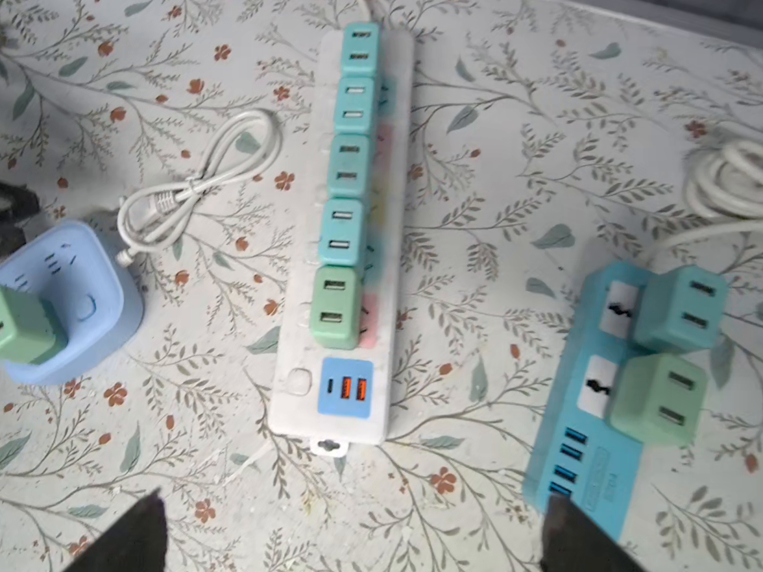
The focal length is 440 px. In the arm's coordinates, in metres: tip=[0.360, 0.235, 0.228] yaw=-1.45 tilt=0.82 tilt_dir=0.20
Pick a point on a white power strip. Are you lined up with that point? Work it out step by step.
White power strip: pixel (294, 412)
Going straight down, the gripper lands at: (378, 465)
Offset right in the image ≈ -0.054 m
Offset up in the image ≈ 0.031 m
Image right, in the arm's axes = (cos(yaw), sin(yaw)) = (cos(-1.45), sin(-1.45)) = (0.121, -0.993)
Image up, in the arm's axes = (-sin(yaw), cos(yaw)) = (0.993, 0.121)
Move = offset right * image right + offset up * image up = -0.054 * (0.121, -0.993) + 0.031 * (0.993, 0.121) = (0.024, 0.057) m
Target = tip + move = (0.360, 0.235) + (0.024, 0.057) = (0.384, 0.292) m
Distance to move = sqrt(0.024^2 + 0.057^2) = 0.062 m
Lined up (within 0.02 m)? 0.062 >= 0.02, so no
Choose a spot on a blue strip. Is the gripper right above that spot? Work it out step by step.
Blue strip: pixel (584, 471)
Going straight down, the gripper lands at: (378, 465)
Offset right in the image ≈ 0.123 m
Offset up in the image ≈ -0.003 m
Image right, in the arm's axes = (cos(yaw), sin(yaw)) = (cos(-1.45), sin(-1.45)) = (0.121, -0.993)
Image up, in the arm's axes = (-sin(yaw), cos(yaw)) = (0.993, 0.121)
Move = offset right * image right + offset up * image up = 0.123 * (0.121, -0.993) + (-0.003) * (0.993, 0.121) = (0.012, -0.123) m
Target = tip + move = (0.360, 0.235) + (0.012, -0.123) = (0.372, 0.112) m
Distance to move = sqrt(0.012^2 + (-0.123)^2) = 0.124 m
Lined up (within 0.02 m)? 0.124 >= 0.02, so no
